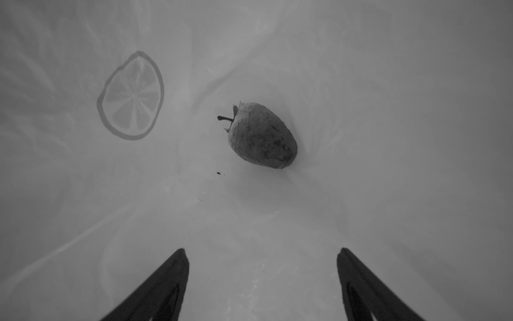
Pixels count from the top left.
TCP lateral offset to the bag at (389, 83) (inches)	right: 5.2
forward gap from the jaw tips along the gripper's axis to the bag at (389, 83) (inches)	5.2
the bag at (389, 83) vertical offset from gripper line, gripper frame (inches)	up: 2.6
